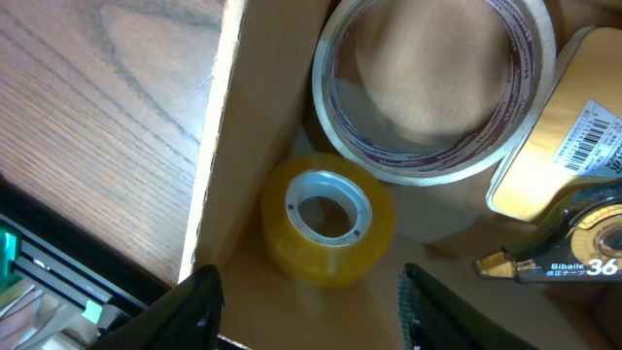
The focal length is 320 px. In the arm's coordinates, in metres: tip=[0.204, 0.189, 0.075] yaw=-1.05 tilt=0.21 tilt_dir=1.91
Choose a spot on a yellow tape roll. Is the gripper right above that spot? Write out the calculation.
Yellow tape roll: pixel (329, 219)
Going straight down, the gripper lands at: (324, 234)
Error right in the image ≈ -0.002 m
Error up in the image ≈ -0.009 m, after correcting for the viewing angle (in raw pixels, the point is above the landing spot)
Image right, in the arm's axes = (cos(yaw), sin(yaw)) = (cos(-1.05), sin(-1.05)) = (0.498, -0.867)
Image up, in the arm's axes = (-sin(yaw), cos(yaw)) = (0.867, 0.498)
Move = error right × image right + error up × image up = -0.002 × (0.498, -0.867) + (-0.009) × (0.867, 0.498) = (-0.009, -0.003) m
Goal = tip + move = (0.204, 0.189) + (-0.009, -0.003) = (0.195, 0.186) m
Length of the move = √((-0.009)² + (-0.003)²) = 0.009 m
Lined up (within 0.02 m)? 0.009 < 0.02, so yes
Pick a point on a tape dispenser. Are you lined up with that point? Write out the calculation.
Tape dispenser: pixel (573, 210)
Going straight down, the gripper lands at: (324, 234)
Error right in the image ≈ 0.097 m
Error up in the image ≈ 0.008 m
Image right, in the arm's axes = (cos(yaw), sin(yaw)) = (cos(-1.05), sin(-1.05)) = (0.498, -0.867)
Image up, in the arm's axes = (-sin(yaw), cos(yaw)) = (0.867, 0.498)
Move = error right × image right + error up × image up = 0.097 × (0.498, -0.867) + 0.008 × (0.867, 0.498) = (0.055, -0.080) m
Goal = tip + move = (0.204, 0.189) + (0.055, -0.080) = (0.259, 0.109) m
Length of the move = √(0.055² + (-0.080)²) = 0.097 m
Lined up (within 0.02 m)? 0.097 ≥ 0.02, so no
